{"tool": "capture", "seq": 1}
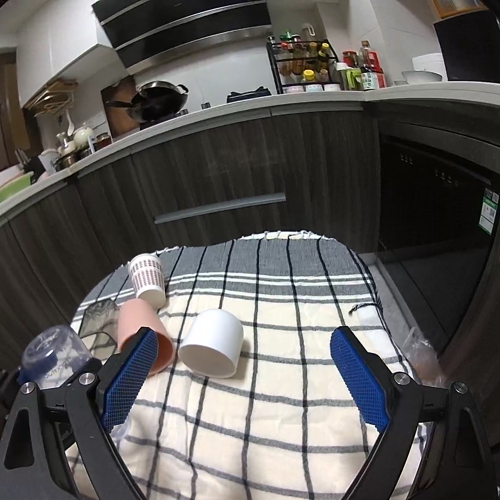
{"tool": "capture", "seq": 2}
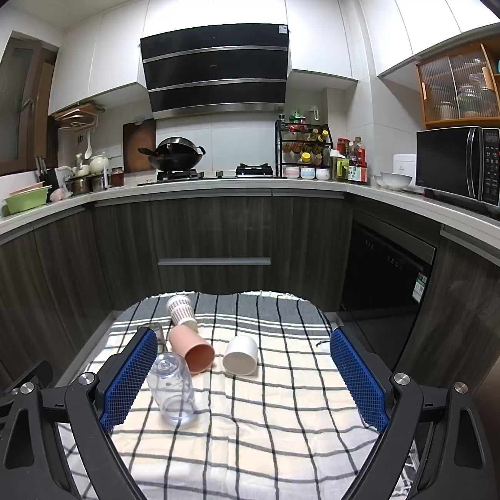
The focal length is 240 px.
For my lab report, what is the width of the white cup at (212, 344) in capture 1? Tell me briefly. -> Measured across, the white cup at (212, 344) in capture 1 comes to 6.3 centimeters.
